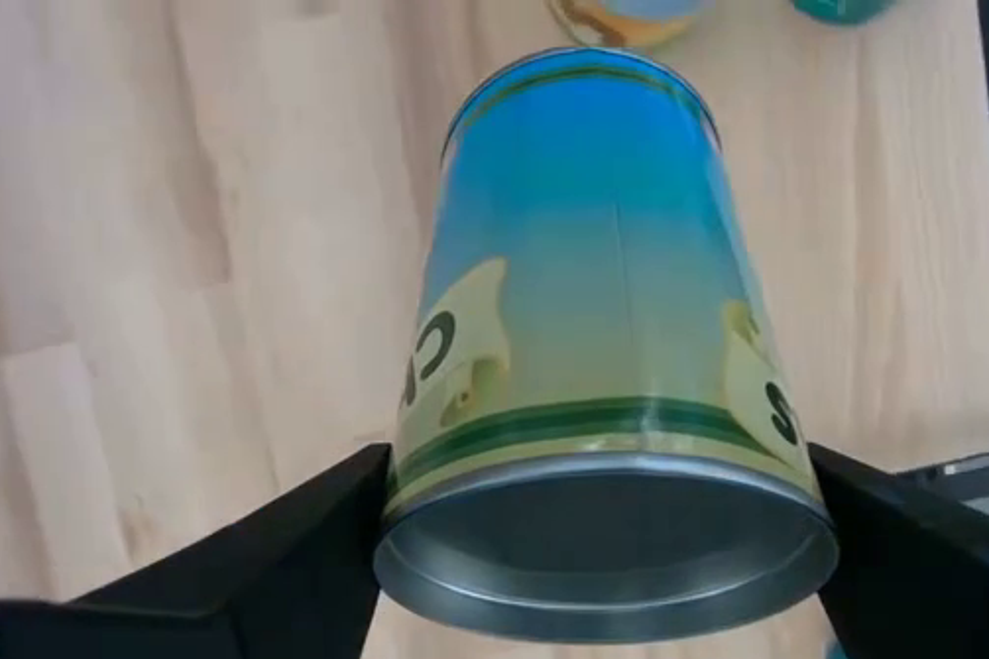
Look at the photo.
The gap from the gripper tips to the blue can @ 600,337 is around 33 mm.
